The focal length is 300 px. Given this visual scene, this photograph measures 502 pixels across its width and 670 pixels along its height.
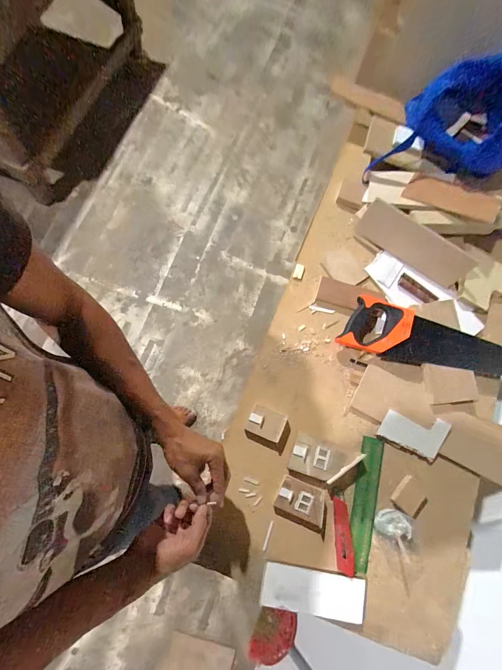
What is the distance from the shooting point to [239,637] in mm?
1082

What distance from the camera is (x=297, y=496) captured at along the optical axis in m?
0.540

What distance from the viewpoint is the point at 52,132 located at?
1819mm

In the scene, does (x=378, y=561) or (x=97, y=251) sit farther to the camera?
(x=97, y=251)

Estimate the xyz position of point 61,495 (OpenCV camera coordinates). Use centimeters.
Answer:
(-17.6, 15.1, 25.9)

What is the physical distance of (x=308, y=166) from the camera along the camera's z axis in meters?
1.568

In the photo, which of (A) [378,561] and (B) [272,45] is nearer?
(A) [378,561]

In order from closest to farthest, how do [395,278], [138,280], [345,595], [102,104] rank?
[345,595], [395,278], [138,280], [102,104]

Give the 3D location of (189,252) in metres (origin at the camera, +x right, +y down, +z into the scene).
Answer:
(-0.304, -0.395, 1.529)

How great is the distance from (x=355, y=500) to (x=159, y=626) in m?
1.156

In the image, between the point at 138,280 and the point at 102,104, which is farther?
the point at 102,104

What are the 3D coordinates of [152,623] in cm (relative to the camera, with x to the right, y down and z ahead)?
(-39.8, 117.5, 107.8)

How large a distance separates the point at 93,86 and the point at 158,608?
2.631m

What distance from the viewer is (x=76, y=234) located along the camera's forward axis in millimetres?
1632

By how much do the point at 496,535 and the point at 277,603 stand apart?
70.3cm

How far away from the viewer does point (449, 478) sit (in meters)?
0.588

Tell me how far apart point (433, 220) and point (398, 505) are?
1.966 feet

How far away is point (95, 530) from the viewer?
31.7 cm

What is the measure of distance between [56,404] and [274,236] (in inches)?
60.09

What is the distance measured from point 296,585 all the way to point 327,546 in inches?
3.50

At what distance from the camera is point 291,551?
523 millimetres

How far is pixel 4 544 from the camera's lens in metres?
0.206

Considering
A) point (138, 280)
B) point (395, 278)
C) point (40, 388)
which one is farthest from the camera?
point (138, 280)
